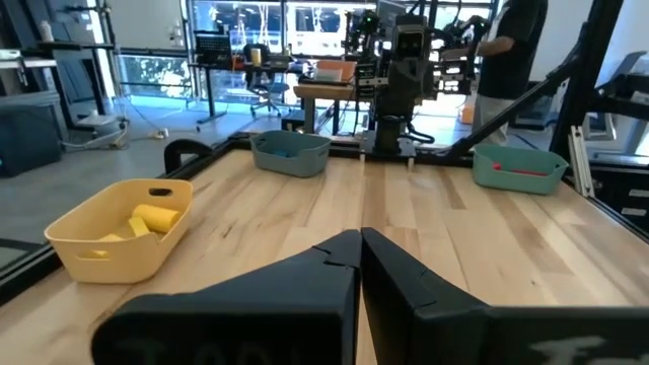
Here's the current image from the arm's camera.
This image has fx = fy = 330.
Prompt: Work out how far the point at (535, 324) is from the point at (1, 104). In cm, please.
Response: About 362.8 cm apart.

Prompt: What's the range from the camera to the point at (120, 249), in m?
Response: Approximately 0.324 m.

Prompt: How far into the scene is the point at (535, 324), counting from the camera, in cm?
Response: The camera is 3.5 cm from the point at (535, 324).

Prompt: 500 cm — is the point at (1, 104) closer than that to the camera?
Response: Yes.

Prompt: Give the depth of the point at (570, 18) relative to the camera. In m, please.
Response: I'd estimate 3.561 m.

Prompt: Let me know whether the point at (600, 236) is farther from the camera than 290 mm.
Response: Yes.

